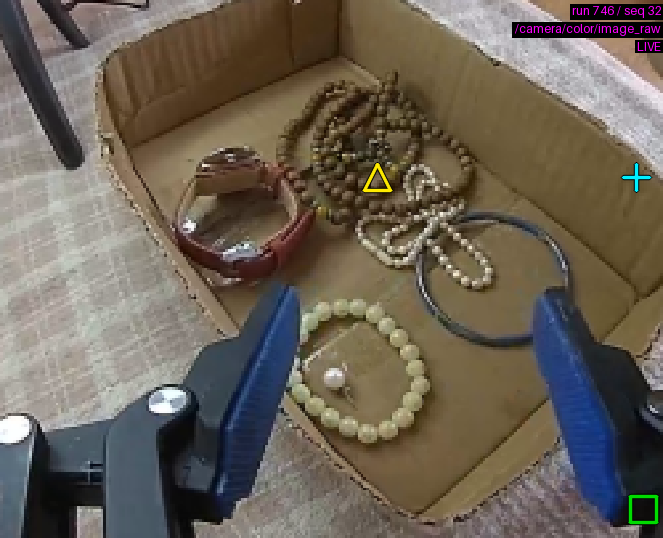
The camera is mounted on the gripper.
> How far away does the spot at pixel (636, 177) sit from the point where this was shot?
20.9 cm
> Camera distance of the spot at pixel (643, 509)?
6.3 cm
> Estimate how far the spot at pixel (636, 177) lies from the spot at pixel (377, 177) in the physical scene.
12.9 cm
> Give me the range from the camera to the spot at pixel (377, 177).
27.8 cm
